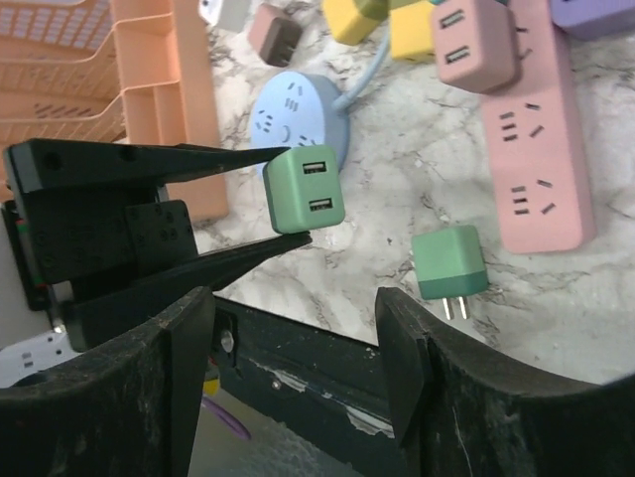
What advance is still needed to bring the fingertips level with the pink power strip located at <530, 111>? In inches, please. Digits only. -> 4.7
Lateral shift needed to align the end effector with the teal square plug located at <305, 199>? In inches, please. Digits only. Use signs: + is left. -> -0.1
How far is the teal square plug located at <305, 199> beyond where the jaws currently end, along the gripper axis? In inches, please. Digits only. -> 2.6
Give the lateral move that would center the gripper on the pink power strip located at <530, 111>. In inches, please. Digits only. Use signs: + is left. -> -4.9
